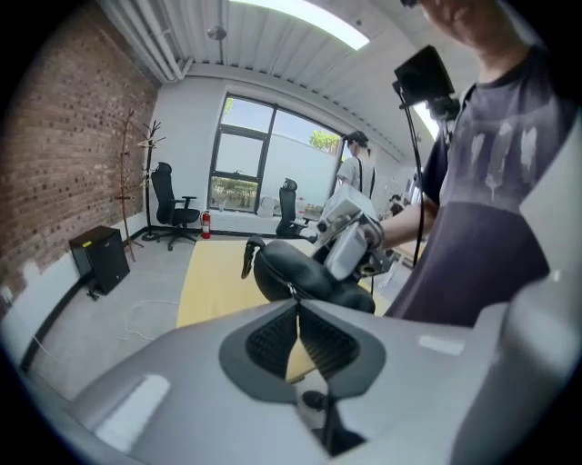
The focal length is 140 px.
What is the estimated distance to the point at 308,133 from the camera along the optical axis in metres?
2.405

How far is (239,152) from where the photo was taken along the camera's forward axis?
2096 millimetres

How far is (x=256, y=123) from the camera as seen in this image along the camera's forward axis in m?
2.002

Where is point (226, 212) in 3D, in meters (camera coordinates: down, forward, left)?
(-0.347, 2.262, 1.209)

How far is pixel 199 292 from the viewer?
29.2cm

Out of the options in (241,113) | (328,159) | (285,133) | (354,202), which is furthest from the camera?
(328,159)

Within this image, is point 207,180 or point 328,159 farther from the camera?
point 328,159

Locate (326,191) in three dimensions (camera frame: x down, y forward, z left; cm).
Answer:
(-94.7, 301.1, -72.0)

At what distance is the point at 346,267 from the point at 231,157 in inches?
103.62

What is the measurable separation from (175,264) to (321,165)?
303.2cm

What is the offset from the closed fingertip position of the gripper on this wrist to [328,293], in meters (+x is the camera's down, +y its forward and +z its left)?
(0.003, 0.007, -0.022)

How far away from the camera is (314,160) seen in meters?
2.646

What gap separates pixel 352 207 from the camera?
0.189m

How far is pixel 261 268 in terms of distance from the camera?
0.121 m

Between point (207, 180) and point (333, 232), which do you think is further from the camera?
point (207, 180)

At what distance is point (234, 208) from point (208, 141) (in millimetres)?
1226

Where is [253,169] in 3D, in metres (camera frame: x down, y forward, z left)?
(-1.146, 2.291, 0.760)

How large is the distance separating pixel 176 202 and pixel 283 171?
73.15 inches

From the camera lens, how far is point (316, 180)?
282.6 centimetres

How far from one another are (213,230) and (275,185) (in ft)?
4.549

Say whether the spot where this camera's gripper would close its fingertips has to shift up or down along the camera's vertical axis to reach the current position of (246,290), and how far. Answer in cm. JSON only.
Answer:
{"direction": "down", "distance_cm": 10.6}

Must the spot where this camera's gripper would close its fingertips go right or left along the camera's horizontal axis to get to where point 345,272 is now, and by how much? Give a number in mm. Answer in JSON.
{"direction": "right", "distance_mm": 39}

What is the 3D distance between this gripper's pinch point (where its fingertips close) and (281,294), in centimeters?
2.1

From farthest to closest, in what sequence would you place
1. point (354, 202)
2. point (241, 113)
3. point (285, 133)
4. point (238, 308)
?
point (285, 133), point (241, 113), point (238, 308), point (354, 202)

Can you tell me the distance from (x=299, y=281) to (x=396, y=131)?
371.7 cm

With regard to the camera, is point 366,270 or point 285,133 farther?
point 285,133

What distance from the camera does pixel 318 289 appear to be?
115 millimetres
